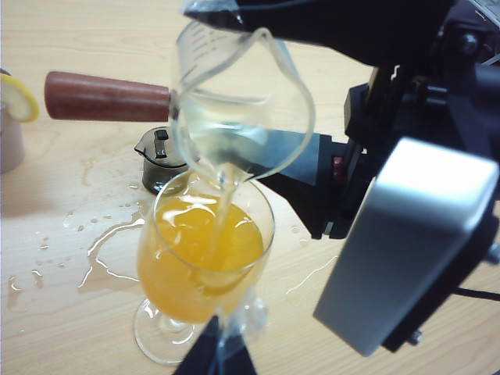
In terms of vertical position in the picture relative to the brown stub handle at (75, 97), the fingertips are further down.
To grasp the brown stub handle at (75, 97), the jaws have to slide left.
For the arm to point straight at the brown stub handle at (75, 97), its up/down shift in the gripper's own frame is 4.4 cm up.
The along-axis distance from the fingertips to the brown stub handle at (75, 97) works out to 7.1 cm.
